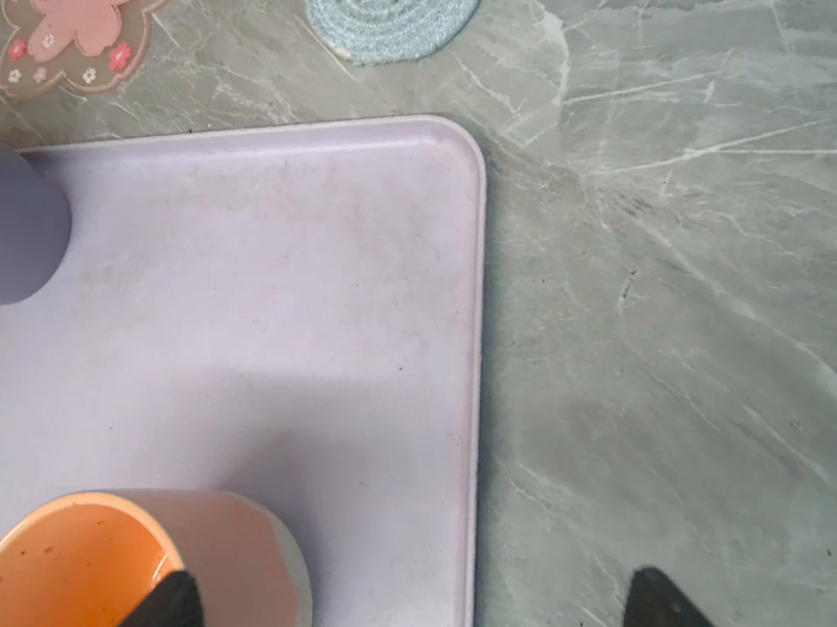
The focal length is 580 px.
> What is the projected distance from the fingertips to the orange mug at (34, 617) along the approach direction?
Around 6.7 centimetres forward.
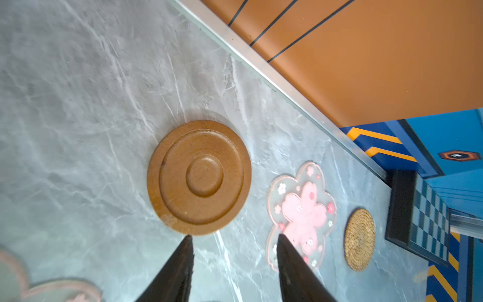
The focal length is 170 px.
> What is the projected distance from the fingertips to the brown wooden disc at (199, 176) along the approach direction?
Around 8.3 centimetres forward.
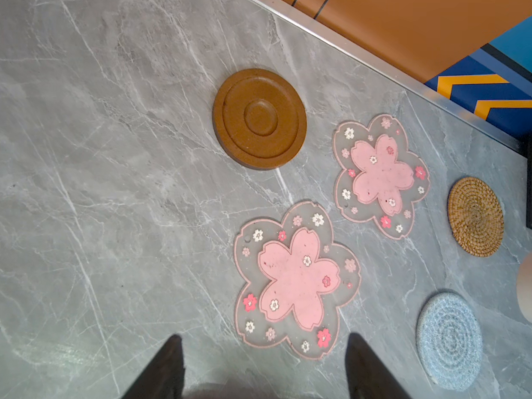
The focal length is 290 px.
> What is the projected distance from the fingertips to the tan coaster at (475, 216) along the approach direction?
Around 28.6 centimetres forward.
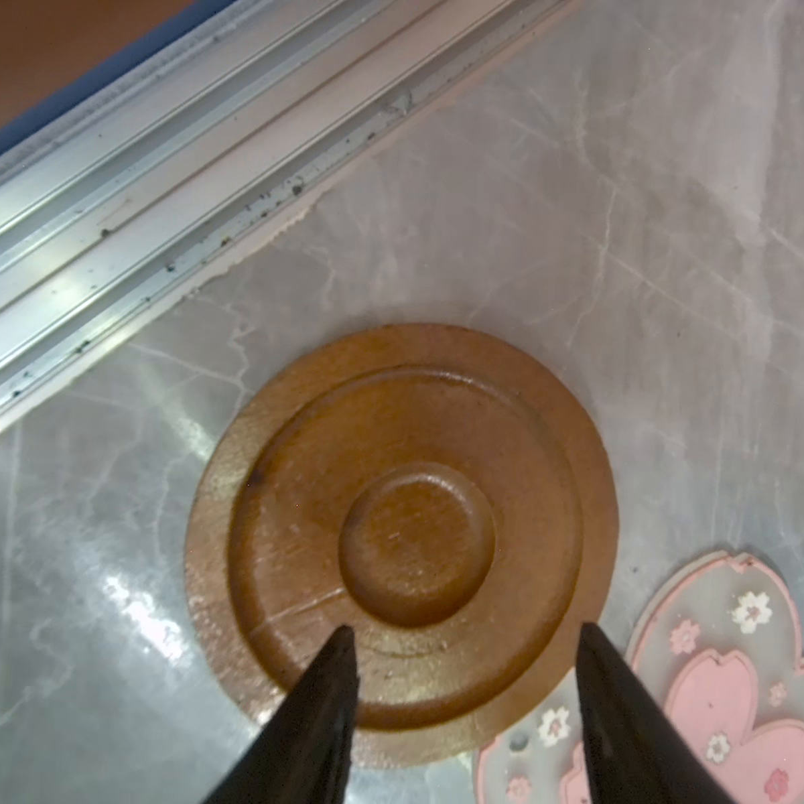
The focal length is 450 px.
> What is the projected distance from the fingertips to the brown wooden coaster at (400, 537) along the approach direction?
Around 2.9 centimetres forward.
